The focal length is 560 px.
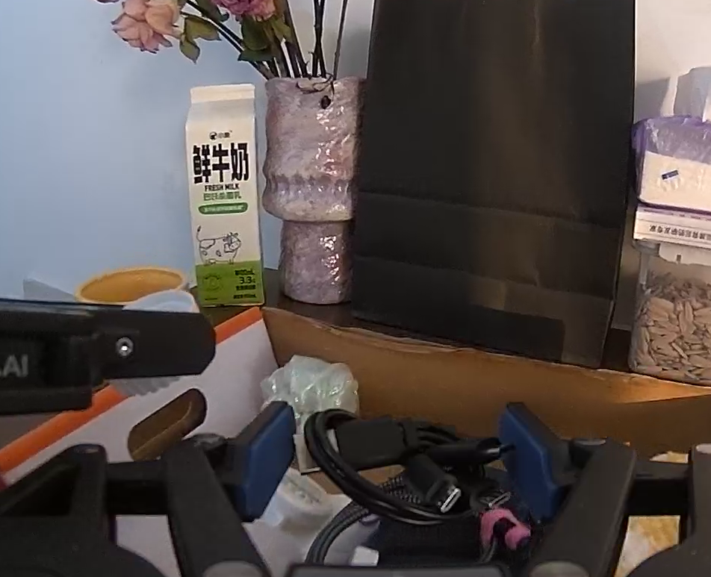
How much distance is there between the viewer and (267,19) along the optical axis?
49.5cm

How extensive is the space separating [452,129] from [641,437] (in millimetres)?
312

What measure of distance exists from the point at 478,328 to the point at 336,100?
26.0 cm

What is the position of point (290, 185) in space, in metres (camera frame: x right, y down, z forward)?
(-0.067, -0.105, 0.560)

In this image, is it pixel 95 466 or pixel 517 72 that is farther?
pixel 517 72

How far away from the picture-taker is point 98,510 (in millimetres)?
69

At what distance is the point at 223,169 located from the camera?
0.548 m

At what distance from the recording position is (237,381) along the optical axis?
0.355 m

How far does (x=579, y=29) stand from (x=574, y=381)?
29.0cm

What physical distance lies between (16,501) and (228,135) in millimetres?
511

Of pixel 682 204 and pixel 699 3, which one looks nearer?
pixel 682 204

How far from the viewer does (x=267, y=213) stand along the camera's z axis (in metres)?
0.639

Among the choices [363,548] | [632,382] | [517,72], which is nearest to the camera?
[363,548]

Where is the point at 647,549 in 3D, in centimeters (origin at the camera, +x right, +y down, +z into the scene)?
(10.9, 10.0, 17.3)

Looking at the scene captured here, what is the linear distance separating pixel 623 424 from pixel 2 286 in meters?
1.472

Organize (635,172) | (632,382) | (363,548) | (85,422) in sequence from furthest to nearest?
(635,172)
(632,382)
(85,422)
(363,548)

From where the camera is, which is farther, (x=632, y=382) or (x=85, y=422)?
(x=632, y=382)

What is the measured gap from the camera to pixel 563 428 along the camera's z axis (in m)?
0.313

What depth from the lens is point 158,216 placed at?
0.861 m

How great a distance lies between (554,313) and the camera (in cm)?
46.7

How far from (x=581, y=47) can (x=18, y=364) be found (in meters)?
0.450

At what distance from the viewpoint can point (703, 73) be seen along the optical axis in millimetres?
359

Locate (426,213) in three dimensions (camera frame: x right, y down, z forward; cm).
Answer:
(6.5, -7.0, 51.3)
